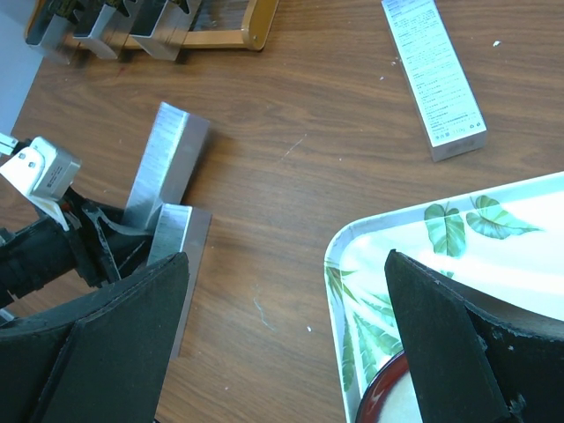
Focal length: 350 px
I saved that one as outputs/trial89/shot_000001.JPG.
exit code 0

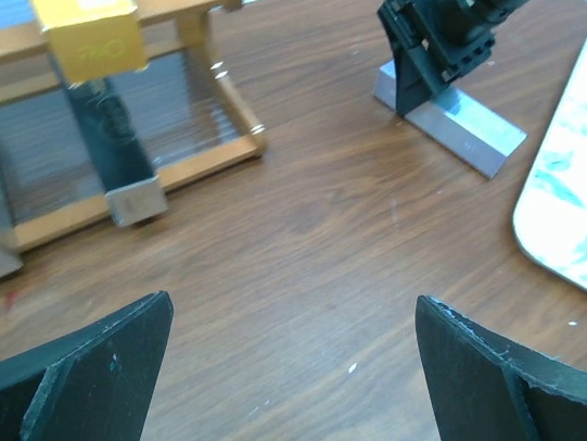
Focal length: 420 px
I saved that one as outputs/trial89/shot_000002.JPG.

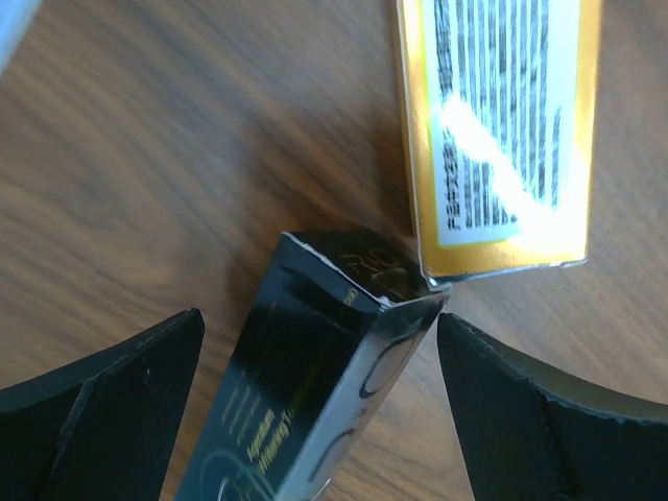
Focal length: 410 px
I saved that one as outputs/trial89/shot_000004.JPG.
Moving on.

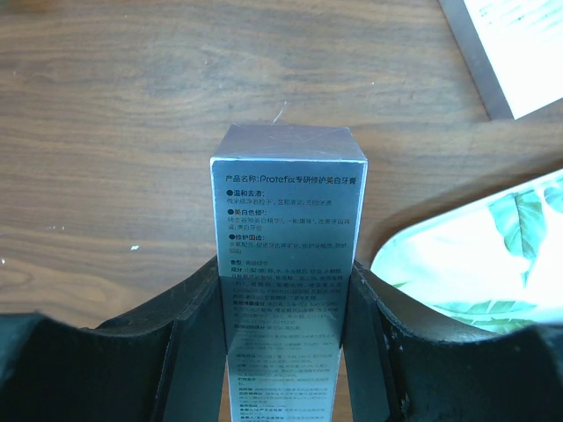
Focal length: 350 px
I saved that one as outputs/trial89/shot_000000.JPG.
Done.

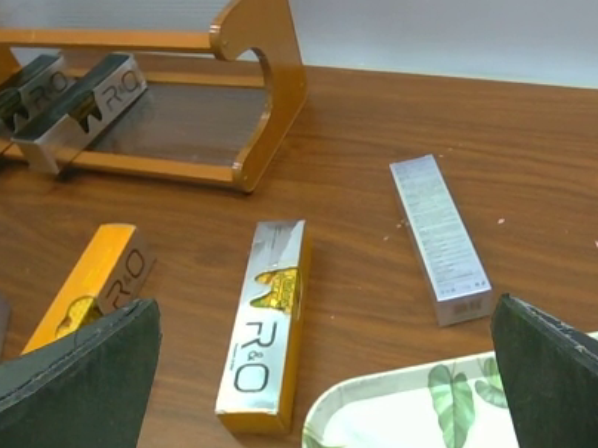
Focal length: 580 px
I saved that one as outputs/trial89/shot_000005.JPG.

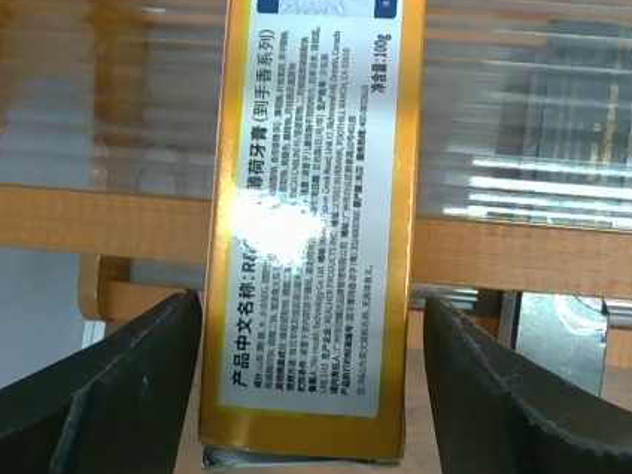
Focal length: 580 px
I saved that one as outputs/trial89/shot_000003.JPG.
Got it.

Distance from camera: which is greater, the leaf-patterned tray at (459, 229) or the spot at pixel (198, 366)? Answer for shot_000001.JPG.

The spot at pixel (198, 366).

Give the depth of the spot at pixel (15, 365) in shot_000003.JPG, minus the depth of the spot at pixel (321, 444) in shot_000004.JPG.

18.1 centimeters.

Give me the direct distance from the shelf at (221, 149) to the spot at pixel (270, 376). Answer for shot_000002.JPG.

21.4 centimeters.

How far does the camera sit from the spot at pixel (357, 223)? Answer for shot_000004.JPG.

15.8 centimeters.

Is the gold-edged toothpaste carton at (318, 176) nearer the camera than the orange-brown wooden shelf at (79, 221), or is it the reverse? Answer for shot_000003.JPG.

The gold-edged toothpaste carton.

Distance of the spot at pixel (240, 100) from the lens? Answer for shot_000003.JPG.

13.3 centimeters.

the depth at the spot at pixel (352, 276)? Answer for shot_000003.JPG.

13.0 centimeters.

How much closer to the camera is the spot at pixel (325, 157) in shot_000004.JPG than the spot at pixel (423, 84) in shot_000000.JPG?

7.9 centimeters.

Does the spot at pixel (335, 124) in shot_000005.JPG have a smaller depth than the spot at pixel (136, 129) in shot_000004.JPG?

Nope.

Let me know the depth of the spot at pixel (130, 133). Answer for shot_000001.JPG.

50.2 centimeters.

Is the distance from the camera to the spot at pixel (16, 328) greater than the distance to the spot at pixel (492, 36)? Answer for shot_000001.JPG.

Nope.

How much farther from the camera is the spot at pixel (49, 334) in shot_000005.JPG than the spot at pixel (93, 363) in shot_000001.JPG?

41.2 centimeters.

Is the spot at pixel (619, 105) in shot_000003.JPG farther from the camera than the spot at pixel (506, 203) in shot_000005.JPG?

Nope.

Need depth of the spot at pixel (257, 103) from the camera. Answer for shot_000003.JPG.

13.3 centimeters.

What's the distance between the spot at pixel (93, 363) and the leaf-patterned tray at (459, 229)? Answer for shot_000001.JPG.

29.5 centimeters.

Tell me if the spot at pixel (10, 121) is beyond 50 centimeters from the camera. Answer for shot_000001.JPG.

Yep.

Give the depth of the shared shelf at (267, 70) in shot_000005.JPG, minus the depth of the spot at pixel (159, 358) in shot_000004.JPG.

52.5 centimeters.

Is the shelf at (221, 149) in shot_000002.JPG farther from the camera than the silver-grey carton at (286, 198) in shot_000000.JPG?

Yep.

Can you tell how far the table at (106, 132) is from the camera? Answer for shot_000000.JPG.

28.2 centimeters.

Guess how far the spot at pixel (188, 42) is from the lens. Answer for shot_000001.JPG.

46.0 centimeters.

